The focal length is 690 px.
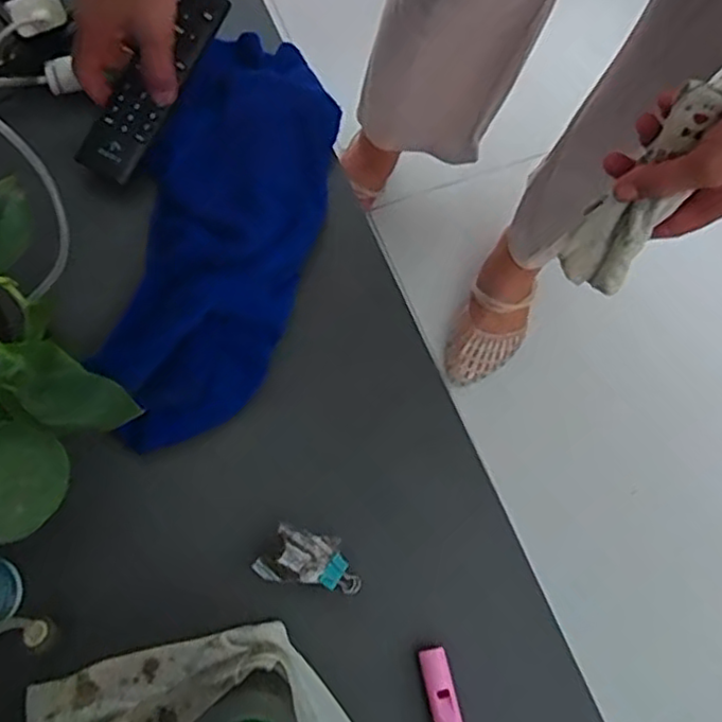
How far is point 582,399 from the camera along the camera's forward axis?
1488 mm

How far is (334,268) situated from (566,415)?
3.509ft

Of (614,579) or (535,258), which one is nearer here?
(535,258)

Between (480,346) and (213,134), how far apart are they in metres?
0.55

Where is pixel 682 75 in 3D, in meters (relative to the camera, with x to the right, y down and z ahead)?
(0.263, -0.235, 0.569)

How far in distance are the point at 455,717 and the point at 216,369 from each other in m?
0.25

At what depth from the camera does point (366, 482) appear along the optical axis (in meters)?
0.53

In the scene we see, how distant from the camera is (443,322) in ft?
3.52

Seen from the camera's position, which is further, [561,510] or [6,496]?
[561,510]

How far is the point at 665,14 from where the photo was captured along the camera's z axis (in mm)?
575

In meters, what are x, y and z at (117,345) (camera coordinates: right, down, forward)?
(-0.159, -0.010, 0.439)

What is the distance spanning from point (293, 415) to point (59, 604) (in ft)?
0.66

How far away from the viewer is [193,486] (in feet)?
1.63

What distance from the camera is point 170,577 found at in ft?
1.57

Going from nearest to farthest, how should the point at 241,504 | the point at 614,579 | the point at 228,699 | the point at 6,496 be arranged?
1. the point at 6,496
2. the point at 228,699
3. the point at 241,504
4. the point at 614,579

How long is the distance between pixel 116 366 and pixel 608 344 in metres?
1.29

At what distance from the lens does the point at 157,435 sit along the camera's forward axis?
44.4cm

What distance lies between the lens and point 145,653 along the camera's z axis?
424mm

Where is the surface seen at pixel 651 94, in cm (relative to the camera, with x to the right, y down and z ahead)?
(25.5, -23.5, 61.1)

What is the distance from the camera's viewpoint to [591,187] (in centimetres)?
71.8

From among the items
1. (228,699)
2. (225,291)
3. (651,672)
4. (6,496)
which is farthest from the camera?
(651,672)

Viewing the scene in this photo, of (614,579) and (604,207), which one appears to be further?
(614,579)

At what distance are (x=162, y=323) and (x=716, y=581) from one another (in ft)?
3.46
